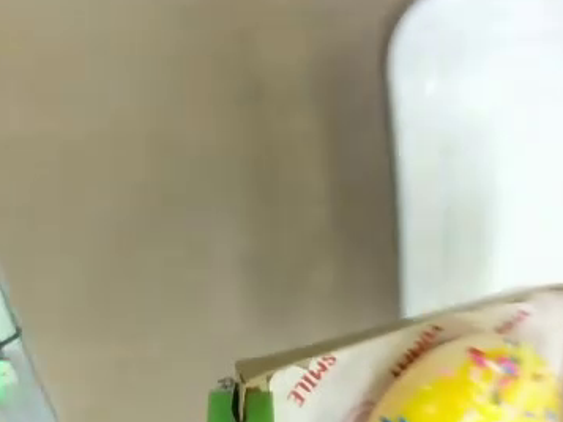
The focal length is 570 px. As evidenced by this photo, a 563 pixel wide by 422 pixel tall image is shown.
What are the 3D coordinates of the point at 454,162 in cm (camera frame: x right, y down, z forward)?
(9.5, -2.7, 30.4)

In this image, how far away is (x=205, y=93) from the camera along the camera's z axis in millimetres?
290

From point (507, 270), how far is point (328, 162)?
129 millimetres

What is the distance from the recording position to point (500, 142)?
0.300m

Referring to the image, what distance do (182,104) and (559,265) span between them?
244mm

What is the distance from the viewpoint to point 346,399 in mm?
161

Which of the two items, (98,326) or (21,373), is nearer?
(98,326)

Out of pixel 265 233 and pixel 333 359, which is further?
pixel 265 233

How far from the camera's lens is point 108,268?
32.7 centimetres

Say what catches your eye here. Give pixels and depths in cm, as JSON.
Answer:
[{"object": "carton", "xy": [314, 418], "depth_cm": 15.9}]

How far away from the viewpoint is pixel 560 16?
10.04 inches

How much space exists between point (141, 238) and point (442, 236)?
6.75 inches

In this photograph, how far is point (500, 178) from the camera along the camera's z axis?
1.011ft

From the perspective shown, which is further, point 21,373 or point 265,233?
point 21,373

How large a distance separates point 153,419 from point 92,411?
0.045 m

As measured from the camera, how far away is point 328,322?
13.59 inches

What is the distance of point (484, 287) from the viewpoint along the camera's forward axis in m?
0.335

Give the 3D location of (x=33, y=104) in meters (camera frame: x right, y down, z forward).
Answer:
(-0.132, -0.060, 0.287)
